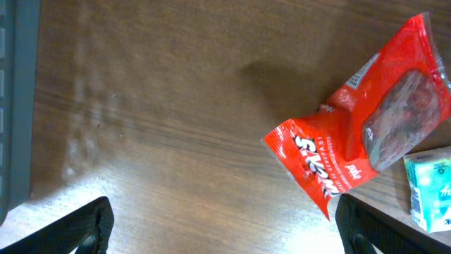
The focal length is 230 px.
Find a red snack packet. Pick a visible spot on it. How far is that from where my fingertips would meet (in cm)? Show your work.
Where the fingertips would meet: pixel (223, 208), depth ≈ 9.5 cm
Red snack packet: pixel (335, 145), depth ≈ 18.1 cm
Forward = object depth - fingertip depth = 18.1 - 9.5 = 8.6 cm
Right of the fingertips ≈ 8.8 cm
Down from the fingertips ≈ -2.0 cm
Total distance = √(forward² + right² + down²) = √(8.6² + 8.8² + (-2.0)²) = 12.5 cm
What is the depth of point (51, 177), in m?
0.285
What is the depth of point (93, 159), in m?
0.272
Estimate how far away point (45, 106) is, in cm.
26.3
